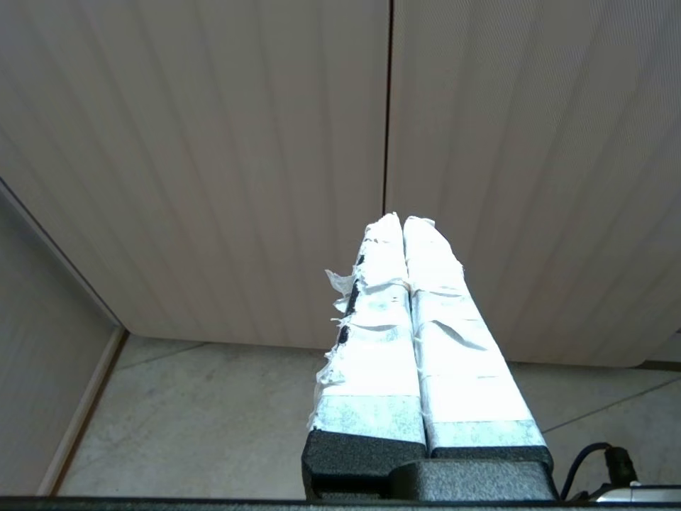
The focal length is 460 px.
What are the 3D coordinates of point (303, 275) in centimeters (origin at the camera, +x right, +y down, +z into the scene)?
(-4.8, 2.7, 60.9)

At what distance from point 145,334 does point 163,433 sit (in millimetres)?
166

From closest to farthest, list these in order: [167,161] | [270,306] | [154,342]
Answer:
[167,161] < [270,306] < [154,342]

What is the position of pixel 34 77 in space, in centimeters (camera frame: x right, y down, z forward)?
(-26.5, -15.5, 41.4)

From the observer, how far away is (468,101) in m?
0.381

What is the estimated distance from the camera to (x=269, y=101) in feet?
1.325

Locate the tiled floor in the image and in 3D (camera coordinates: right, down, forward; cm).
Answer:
(206, 419), at (-21.8, 26.7, 76.0)

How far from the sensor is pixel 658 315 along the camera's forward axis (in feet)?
1.945

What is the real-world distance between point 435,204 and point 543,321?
0.284 meters

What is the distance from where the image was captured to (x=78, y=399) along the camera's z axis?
74.6 cm

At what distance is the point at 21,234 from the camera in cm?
62.1

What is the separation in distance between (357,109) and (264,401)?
54.3cm

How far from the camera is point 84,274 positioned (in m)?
0.662

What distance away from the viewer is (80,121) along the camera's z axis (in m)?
0.447

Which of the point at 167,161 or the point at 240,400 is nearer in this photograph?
the point at 167,161

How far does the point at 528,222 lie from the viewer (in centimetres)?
48.5

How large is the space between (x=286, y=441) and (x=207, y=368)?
19.4cm

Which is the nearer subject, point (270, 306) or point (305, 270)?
point (305, 270)
